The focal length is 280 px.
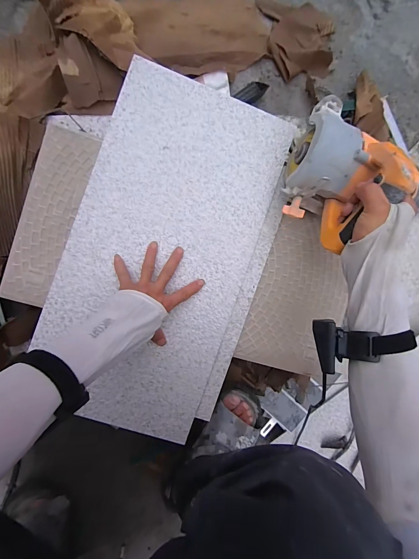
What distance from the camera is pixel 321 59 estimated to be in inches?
24.57

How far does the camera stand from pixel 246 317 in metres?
0.524

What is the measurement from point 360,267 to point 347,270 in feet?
0.090

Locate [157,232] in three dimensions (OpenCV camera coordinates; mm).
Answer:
(-92, -82, 491)

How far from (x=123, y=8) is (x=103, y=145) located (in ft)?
0.948

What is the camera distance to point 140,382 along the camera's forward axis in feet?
1.626

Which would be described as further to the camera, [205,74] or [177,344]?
[205,74]

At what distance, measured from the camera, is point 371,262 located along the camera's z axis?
358 mm

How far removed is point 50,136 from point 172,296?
34.6cm

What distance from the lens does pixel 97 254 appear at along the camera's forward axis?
1.577ft

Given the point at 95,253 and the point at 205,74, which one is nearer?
the point at 95,253

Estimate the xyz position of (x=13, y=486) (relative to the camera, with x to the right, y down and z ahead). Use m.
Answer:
(-0.401, 0.423, 0.574)

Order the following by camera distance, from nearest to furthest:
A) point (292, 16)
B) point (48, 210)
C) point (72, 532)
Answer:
point (48, 210)
point (72, 532)
point (292, 16)

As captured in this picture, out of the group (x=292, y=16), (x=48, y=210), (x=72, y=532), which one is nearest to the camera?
(x=48, y=210)

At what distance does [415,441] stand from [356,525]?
155 millimetres

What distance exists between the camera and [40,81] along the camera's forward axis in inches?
20.28

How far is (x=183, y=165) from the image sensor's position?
492mm

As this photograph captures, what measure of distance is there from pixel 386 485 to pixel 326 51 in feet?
2.584

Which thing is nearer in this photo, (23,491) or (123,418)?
(123,418)

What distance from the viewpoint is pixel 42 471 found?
0.583m

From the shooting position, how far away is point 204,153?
19.52 inches

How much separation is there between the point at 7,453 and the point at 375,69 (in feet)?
3.198

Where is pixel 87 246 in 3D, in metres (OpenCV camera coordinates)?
(-0.209, -0.057, 0.480)
